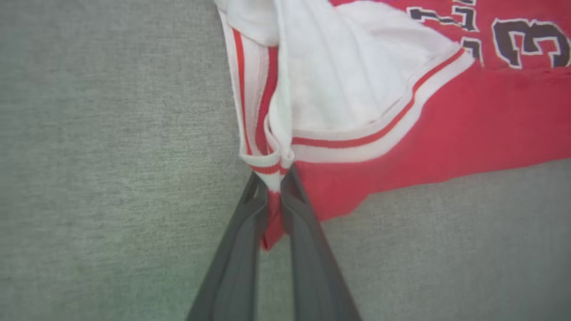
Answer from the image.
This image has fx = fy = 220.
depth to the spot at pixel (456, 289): 5.0 inches
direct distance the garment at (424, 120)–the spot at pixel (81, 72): 7.6 inches
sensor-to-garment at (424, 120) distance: 5.1 inches
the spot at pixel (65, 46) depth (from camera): 4.4 inches
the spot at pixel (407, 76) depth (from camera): 5.1 inches
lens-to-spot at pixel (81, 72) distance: 4.3 inches
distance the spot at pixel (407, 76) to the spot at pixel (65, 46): 7.6 inches
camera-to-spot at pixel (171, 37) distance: 4.8 inches
